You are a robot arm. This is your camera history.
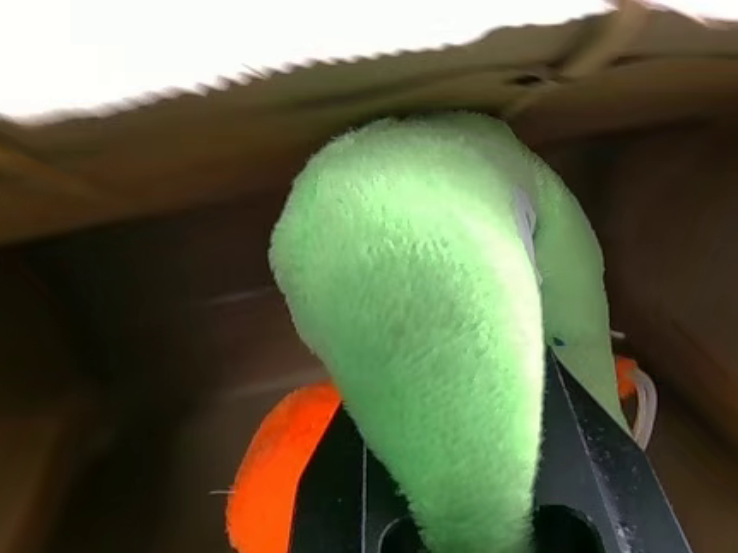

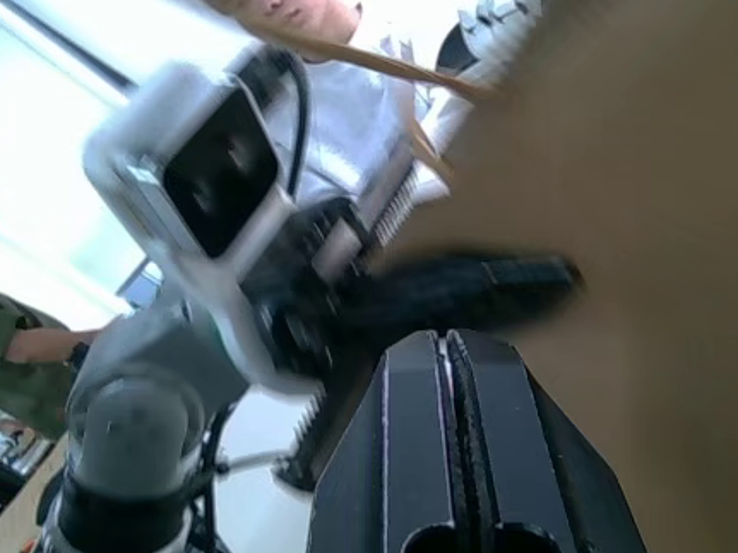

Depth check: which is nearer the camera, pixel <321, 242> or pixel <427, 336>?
pixel <427, 336>
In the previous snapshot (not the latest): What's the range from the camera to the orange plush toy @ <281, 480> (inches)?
around 5.0 inches
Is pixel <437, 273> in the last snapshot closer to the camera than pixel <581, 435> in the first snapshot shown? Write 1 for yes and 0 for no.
0
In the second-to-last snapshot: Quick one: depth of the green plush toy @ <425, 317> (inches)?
around 2.3 inches
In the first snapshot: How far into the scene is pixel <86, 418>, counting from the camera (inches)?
around 7.1 inches
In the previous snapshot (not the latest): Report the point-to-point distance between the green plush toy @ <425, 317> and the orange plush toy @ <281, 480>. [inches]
around 3.1 inches
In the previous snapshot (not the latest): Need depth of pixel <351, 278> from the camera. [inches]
around 2.4 inches
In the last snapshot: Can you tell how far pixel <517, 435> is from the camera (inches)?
around 2.7 inches
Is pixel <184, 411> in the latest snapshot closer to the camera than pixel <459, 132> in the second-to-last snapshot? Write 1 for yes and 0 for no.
0
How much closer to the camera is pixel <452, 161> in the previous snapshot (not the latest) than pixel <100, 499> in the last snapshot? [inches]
7.9 inches
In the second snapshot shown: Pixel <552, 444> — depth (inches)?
around 2.7 inches
